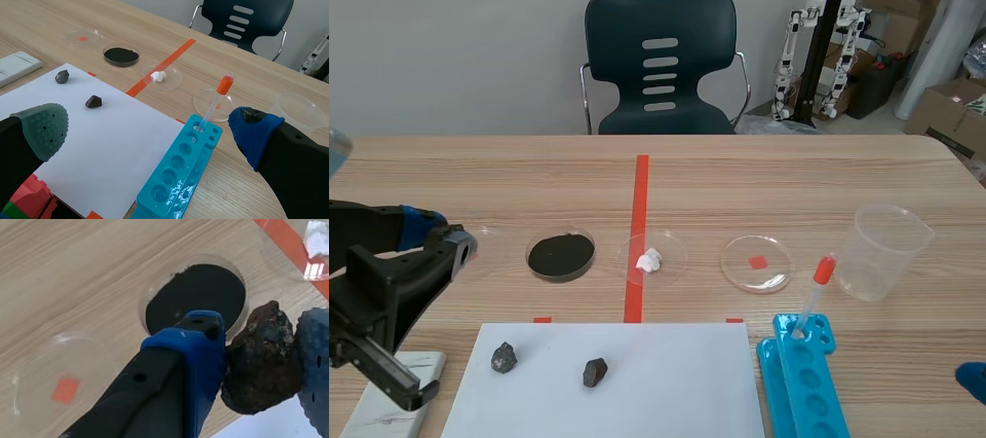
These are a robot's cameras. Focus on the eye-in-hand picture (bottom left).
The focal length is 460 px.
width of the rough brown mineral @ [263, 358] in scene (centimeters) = 2.3
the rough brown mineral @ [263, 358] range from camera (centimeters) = 13.9
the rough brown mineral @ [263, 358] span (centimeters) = 3.3
